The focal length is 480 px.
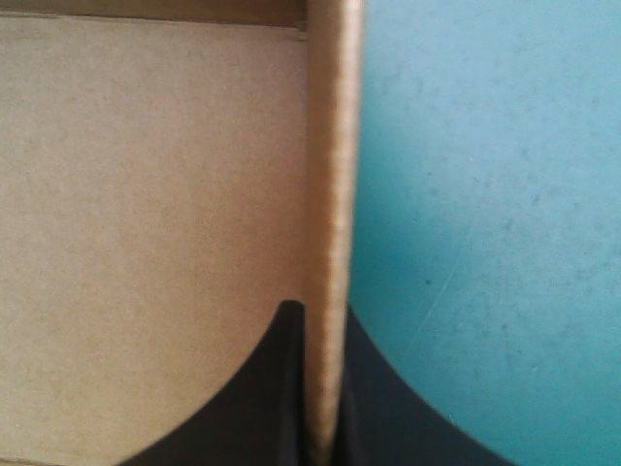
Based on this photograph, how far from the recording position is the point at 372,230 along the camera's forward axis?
7.13 inches

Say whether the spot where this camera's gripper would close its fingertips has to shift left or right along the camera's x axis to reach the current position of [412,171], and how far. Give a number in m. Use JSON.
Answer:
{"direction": "right", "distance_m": 0.037}

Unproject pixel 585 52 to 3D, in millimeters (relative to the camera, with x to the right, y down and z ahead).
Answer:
(95, -54, 166)

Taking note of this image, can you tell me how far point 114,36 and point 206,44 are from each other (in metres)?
0.032

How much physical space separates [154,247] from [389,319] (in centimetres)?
9.3

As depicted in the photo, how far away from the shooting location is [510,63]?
0.170 metres

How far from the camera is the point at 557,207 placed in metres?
0.172

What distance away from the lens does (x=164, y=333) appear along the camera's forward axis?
18.4 cm

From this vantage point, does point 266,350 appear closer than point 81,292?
Yes

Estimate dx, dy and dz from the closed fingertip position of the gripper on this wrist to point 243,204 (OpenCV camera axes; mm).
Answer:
(-25, -34, 51)

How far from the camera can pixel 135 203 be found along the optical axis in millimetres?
176

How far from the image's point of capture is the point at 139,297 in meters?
0.182

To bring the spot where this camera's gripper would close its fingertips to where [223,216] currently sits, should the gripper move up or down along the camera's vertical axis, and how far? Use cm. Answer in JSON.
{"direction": "up", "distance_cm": 3.0}

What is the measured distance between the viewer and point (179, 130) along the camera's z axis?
0.559ft

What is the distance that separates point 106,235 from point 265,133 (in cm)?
7.1

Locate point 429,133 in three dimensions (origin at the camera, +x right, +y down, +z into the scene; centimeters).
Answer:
(4.4, -2.8, 17.5)

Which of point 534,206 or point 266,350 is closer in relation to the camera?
point 266,350

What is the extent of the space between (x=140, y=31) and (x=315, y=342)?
12.6 cm

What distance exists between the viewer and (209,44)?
0.165 metres

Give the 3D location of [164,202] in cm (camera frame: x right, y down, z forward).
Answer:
(-5.3, -0.3, 17.5)

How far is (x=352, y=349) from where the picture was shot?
0.307 ft

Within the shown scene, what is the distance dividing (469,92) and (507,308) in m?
0.080

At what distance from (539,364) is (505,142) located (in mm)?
83

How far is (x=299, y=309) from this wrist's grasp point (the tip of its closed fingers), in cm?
1.4

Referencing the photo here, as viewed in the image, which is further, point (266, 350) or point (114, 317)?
point (114, 317)
